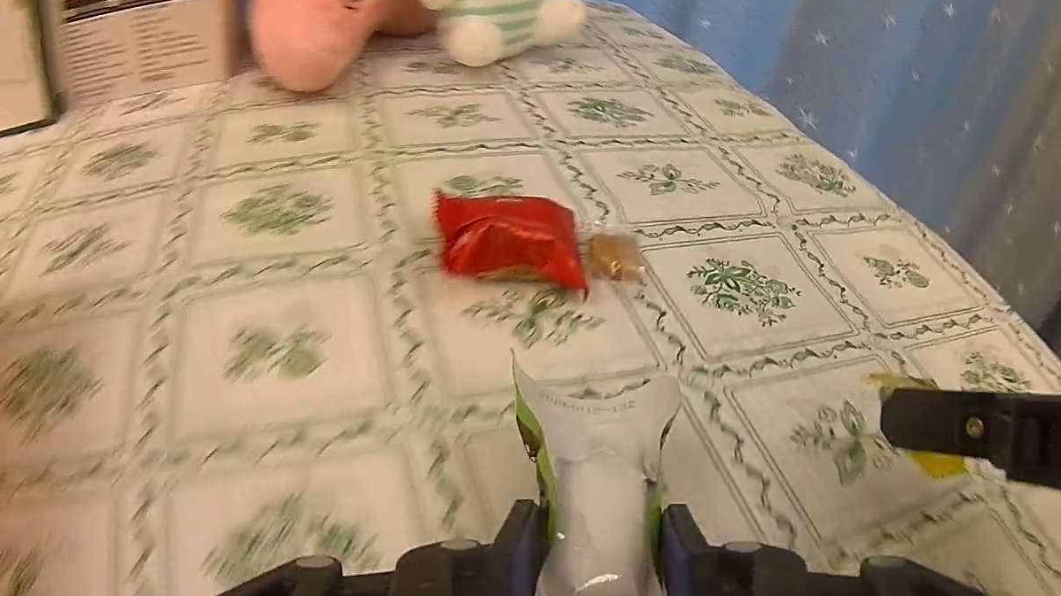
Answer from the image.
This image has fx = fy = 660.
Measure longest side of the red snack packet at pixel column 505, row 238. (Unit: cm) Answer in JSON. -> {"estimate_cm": 5.5}
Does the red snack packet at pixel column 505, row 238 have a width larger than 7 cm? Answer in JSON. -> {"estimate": false}
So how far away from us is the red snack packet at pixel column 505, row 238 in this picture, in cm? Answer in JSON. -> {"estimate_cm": 25.3}
